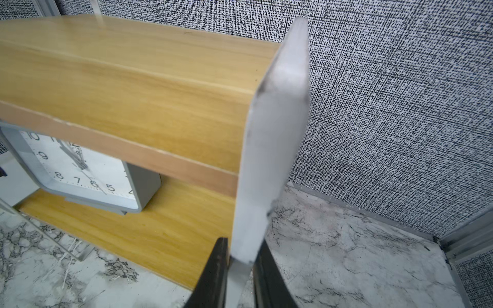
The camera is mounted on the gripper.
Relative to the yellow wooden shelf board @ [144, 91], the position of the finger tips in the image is lower.
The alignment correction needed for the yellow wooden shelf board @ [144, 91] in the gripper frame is 6 centimetres to the left and 7 centimetres up.
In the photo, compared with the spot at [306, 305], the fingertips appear higher.
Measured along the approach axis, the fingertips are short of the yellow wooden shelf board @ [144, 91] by 4 centimetres.
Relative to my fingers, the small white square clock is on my left.
